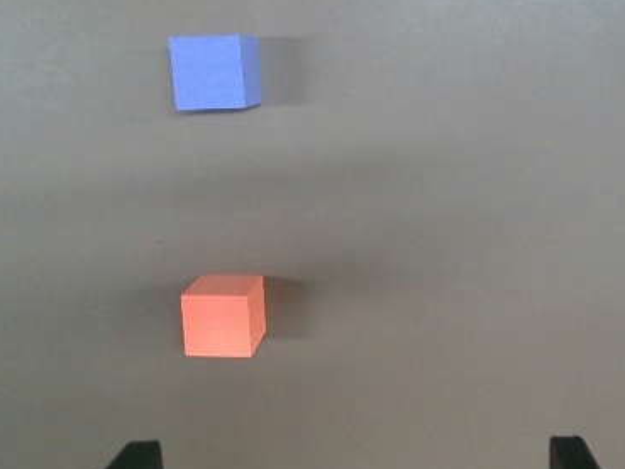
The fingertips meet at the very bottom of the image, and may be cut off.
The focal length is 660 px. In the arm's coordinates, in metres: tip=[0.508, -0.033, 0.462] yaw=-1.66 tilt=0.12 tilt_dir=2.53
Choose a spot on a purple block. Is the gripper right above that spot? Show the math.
Purple block: at (214, 75)
Spot straight below the gripper: (412, 166)
Gap right in the image ≈ -0.161 m
Gap up in the image ≈ 0.088 m
Image right, in the arm's axes = (cos(yaw), sin(yaw)) = (cos(-1.66), sin(-1.66)) = (-0.089, -0.996)
Image up, in the arm's axes = (-sin(yaw), cos(yaw)) = (0.996, -0.089)
Move = gap right × image right + gap up × image up = -0.161 × (-0.089, -0.996) + 0.088 × (0.996, -0.089) = (0.102, 0.153) m
Target = tip + move = (0.508, -0.033) + (0.102, 0.153) = (0.610, 0.120) m
Length of the move = √(0.102² + 0.153²) = 0.184 m
Lined up (within 0.02 m)? 0.184 ≥ 0.02, so no
